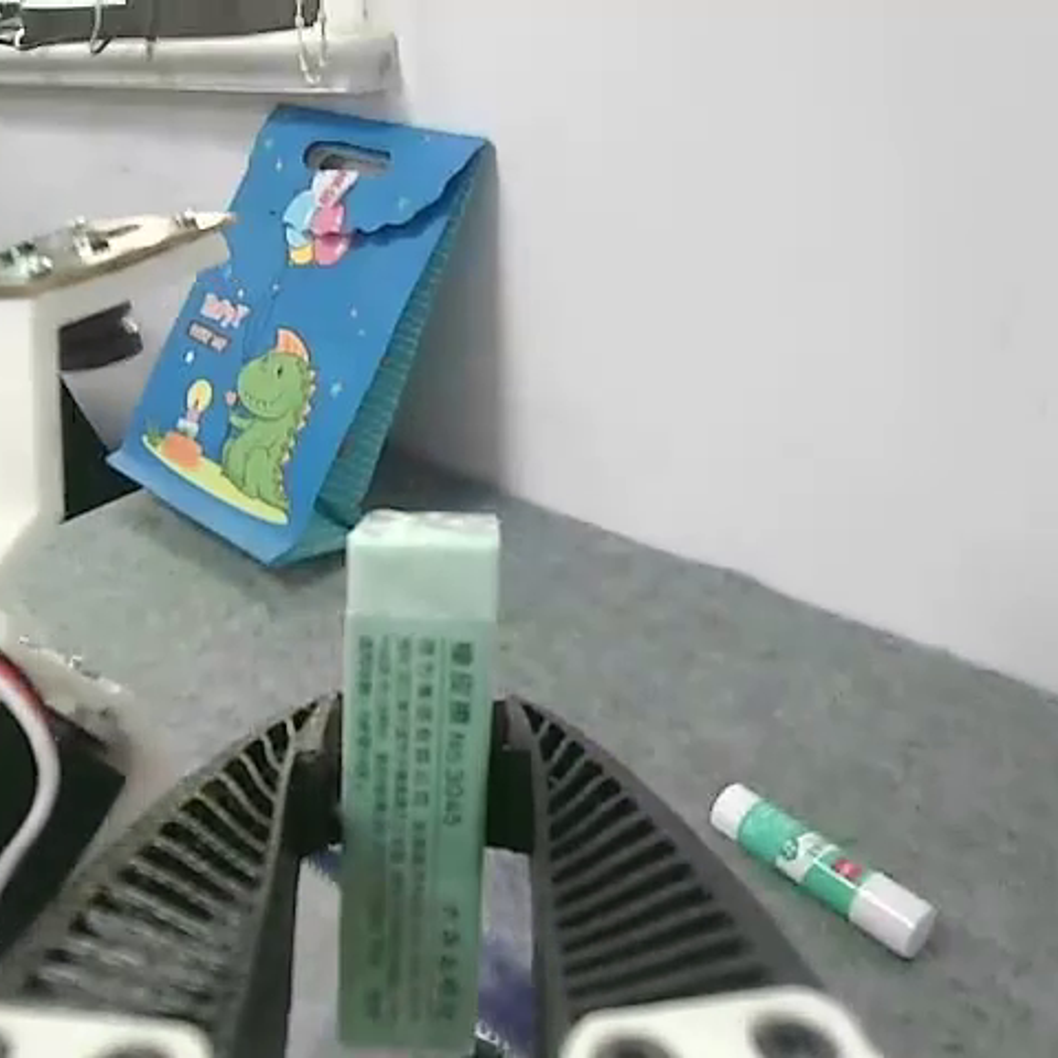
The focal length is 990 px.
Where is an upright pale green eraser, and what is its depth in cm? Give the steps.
Pixel: (413, 752)
Endpoints: (341, 781), (487, 785)
Apparent size = sqrt((487 - 341)**2 + (785 - 781)**2) = 146 px
Actual size ~ 1.7 cm
Distance = focal length * actual size / apparent size = 990 * 1.7 / 146 = 11.5 cm
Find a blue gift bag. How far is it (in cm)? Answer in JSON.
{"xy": [309, 331], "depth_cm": 56.8}
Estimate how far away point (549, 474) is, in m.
0.60
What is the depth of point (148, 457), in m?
0.63
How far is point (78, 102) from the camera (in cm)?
77.4
